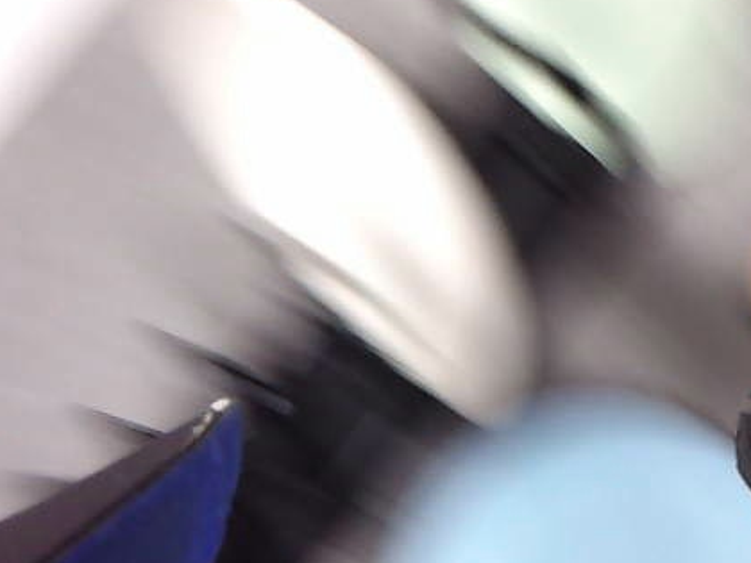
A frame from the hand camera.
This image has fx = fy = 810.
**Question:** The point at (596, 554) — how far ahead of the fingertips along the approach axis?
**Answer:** Roughly 17.2 cm ahead of the tips.

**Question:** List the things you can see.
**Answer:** A blurred white shape, a light blue rounded shape, a pale green shape, a dark blue pointed piece, and a grey surface with dark areas.

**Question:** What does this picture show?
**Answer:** It is a very blurry close-up with a white rounded shape across the middle, a light blue rounded shape at the bottom, a pale green area at the top right, and a dark blue pointed piece at the lower left.

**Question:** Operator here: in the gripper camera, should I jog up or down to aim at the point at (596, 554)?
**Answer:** It has to go down to point at the point at (596, 554).

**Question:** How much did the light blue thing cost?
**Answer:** Can't tell from the photo.

